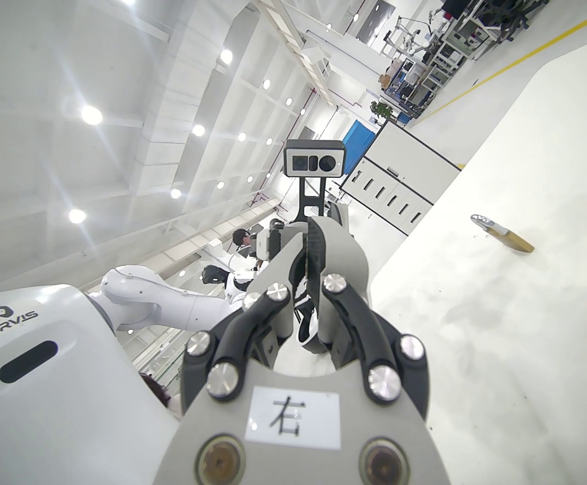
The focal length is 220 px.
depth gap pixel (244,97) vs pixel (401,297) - 14.0 ft
